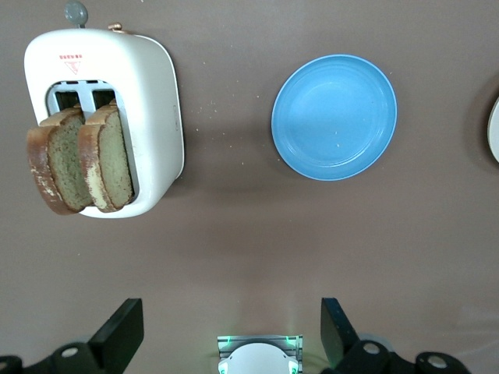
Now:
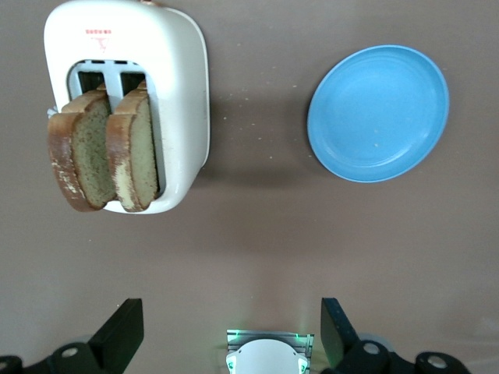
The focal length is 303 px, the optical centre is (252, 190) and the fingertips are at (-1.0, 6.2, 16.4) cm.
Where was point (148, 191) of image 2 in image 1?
[122, 194]
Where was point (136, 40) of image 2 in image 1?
[104, 62]
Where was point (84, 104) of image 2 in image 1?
[60, 119]
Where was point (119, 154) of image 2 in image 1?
[90, 158]
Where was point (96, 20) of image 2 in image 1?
[69, 47]
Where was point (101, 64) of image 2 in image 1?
[75, 84]
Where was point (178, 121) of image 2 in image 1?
[146, 130]
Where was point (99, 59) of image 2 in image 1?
[73, 80]
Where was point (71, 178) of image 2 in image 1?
[48, 182]
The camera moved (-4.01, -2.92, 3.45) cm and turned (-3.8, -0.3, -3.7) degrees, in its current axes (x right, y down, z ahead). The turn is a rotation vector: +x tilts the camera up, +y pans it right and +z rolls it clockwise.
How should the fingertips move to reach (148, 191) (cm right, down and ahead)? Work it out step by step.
Match in image 1: (122, 194)
Lens distortion: small
With the camera's turn undone = (122, 194) rotated by (3.8, 0.3, 3.7) degrees = (124, 166)
Parallax in y = 166 - 191 = -25 px
Pixels from centre = 166 - 190 = -24 px
Depth = (focal length * move down - pixels from centre * move ahead) / parallax = (303 * (-2.92) - (-24) * 3.45) / (-25) = (-884.76 - (-82.8)) / (-25) = -801.96 / (-25) = 32.1 cm
Right of the camera = (x - centre x) * depth / focal length = (148 - 252) * 32.1 / 303 = -11.0 cm
Down from the camera = (y - centre y) * depth / focal length = (191 - 190) * 32.1 / 303 = 0.1 cm
From the fingertips = (right, down, depth) - fingertips = (-11.0, 0.1, 32.1) - (-1.0, 6.2, 16.4) = (-10.0, -6.1, 15.7) cm
Would closing now pinch that exact spot? no
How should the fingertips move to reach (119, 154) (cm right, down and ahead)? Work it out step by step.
Match in image 1: (90, 158)
Lens distortion: small
With the camera's turn undone = (90, 158) rotated by (3.8, 0.3, 3.7) degrees = (93, 127)
Parallax in y = 127 - 154 = -27 px
Pixels from centre = 127 - 190 = -63 px
Depth = (focal length * move down - pixels from centre * move ahead) / parallax = (303 * (-2.92) - (-63) * 3.45) / (-27) = (-884.76 - (-217.35)) / (-27) = -667.41 / (-27) = 24.7 cm
Right of the camera = (x - centre x) * depth / focal length = (119 - 252) * 24.7 / 303 = -10.8 cm
Down from the camera = (y - centre y) * depth / focal length = (154 - 190) * 24.7 / 303 = -2.9 cm
From the fingertips = (right, down, depth) - fingertips = (-10.8, -2.9, 24.7) - (-1.0, 6.2, 16.4) = (-9.8, -9.1, 8.3) cm
Would closing now pinch that exact spot? no
